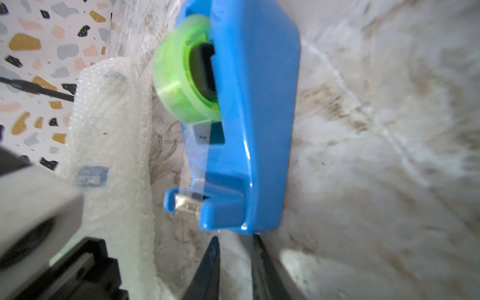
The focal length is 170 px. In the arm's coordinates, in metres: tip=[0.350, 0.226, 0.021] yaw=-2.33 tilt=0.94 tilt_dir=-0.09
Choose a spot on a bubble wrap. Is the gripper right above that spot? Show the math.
Bubble wrap: at (107, 146)
Going straight down, the gripper lands at: (247, 240)
Error right in the image ~ -0.150 m
Error up in the image ~ 0.069 m
Image right, in the arm's axes = (cos(yaw), sin(yaw)) = (cos(-2.33), sin(-2.33)) = (-0.688, -0.725)
Image up, in the arm's axes = (-sin(yaw), cos(yaw)) = (0.725, -0.688)
Move = error right * image right + error up * image up = -0.150 * (-0.688, -0.725) + 0.069 * (0.725, -0.688) = (0.153, 0.061) m
Goal = tip + move = (0.350, 0.226) + (0.153, 0.061) = (0.503, 0.287) m
Distance to move = sqrt(0.153**2 + 0.061**2) = 0.165 m
Lined up (within 0.02 m)? 0.165 >= 0.02, so no
